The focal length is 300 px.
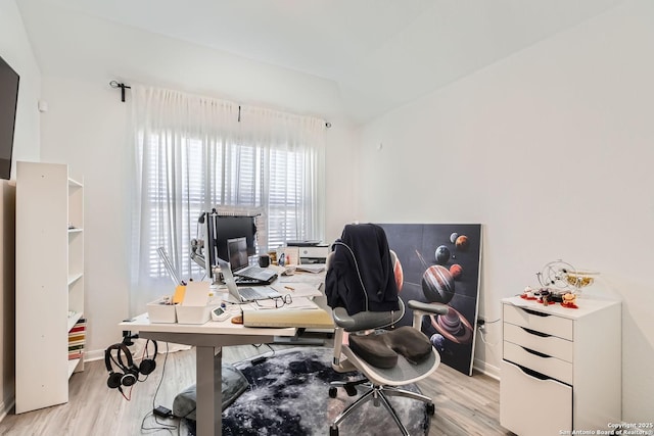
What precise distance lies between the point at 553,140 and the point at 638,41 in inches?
25.9

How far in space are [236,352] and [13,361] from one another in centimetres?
161

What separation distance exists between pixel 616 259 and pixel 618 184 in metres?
0.47

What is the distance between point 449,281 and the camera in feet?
9.19

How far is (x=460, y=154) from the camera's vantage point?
2.85 meters

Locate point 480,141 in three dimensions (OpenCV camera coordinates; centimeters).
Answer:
(136, -68, 267)

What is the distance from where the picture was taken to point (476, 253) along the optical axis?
2.61 meters

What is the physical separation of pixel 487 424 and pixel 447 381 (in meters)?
0.54

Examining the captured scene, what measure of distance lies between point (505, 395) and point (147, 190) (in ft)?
11.1

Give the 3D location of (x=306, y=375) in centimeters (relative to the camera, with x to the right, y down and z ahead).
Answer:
(-17, 130, 248)

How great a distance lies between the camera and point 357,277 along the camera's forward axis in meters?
1.90

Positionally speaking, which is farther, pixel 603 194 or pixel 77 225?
pixel 77 225

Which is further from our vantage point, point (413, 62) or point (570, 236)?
point (413, 62)

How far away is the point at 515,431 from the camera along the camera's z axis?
181 cm

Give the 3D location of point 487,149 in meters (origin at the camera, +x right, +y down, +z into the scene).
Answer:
(1.40, -0.59, 2.61)

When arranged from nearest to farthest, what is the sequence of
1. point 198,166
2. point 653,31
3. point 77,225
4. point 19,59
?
point 653,31 < point 19,59 < point 77,225 < point 198,166

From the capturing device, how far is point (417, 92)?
3209 millimetres

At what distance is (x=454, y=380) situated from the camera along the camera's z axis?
2.48 m

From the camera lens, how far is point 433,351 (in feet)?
6.12

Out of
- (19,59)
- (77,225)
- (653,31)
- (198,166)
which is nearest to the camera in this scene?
(653,31)

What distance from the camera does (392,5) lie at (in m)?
2.38

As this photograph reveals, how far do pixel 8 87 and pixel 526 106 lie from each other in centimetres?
355

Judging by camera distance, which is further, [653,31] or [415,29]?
[415,29]
